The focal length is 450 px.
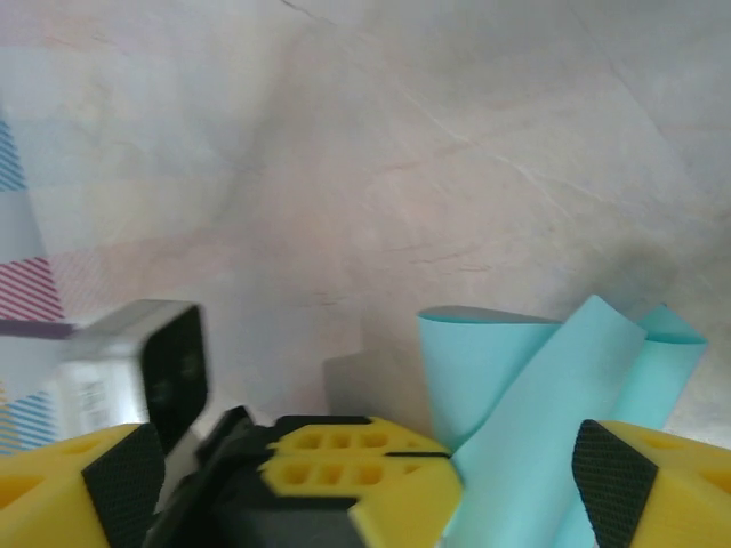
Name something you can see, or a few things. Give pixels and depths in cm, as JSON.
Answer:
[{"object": "raised paper", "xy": [537, 388], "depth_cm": 13.0}]

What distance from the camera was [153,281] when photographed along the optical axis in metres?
0.32

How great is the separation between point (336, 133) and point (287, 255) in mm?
63

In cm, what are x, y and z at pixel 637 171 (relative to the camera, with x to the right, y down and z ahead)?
(6.4, -2.4, 10.2)

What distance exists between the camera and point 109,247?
1.223 ft

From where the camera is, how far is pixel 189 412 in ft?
0.52

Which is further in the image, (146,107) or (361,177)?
(146,107)

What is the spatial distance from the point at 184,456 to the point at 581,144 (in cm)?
16.8

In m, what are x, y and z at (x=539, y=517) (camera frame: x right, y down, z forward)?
(0.055, 0.074, 0.135)

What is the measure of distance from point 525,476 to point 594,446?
0.06 m

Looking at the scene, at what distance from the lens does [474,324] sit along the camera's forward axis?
14.3 centimetres

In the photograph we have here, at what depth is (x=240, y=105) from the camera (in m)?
0.20

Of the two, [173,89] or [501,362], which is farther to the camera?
[173,89]

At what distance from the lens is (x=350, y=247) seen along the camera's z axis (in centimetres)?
17.4

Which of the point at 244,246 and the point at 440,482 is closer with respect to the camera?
the point at 440,482

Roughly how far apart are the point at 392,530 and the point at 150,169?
0.820ft

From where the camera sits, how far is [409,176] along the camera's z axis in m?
0.15

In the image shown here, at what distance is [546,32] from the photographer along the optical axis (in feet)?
0.35
